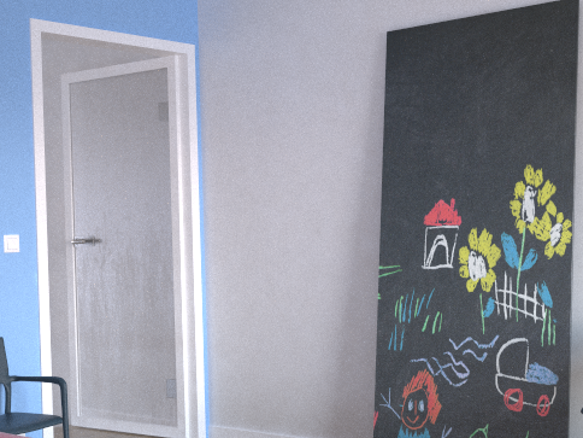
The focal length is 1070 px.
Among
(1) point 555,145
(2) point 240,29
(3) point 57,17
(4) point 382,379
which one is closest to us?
(1) point 555,145

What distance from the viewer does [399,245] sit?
4759mm

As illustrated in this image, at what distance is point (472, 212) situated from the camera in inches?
178

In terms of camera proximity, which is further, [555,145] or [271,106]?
[271,106]

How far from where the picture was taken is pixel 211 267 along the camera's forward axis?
5751 mm

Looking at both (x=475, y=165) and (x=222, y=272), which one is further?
(x=222, y=272)

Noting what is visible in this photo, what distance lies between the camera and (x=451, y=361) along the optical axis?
4518 mm

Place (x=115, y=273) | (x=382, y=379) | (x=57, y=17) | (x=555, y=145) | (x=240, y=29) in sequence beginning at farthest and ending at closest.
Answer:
(x=115, y=273) → (x=240, y=29) → (x=57, y=17) → (x=382, y=379) → (x=555, y=145)

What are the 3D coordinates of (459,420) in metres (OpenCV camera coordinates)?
(0.71, 0.85, 4.46)

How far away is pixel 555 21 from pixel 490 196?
75 centimetres

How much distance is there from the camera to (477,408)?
173 inches

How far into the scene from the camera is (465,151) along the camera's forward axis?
4.57m

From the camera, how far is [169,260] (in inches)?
229

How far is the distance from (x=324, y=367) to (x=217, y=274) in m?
0.87

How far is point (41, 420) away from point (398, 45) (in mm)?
2282

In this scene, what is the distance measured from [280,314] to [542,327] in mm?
1587

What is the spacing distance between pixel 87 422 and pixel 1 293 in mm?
1608

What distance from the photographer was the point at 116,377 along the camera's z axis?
6.07 m

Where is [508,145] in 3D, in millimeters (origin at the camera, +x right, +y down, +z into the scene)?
(904, -305, 4429)

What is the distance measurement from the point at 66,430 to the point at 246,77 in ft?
6.73

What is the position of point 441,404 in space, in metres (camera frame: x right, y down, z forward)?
(0.64, 0.79, 4.53)

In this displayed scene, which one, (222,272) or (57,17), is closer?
(57,17)

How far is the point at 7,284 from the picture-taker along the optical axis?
4871 millimetres
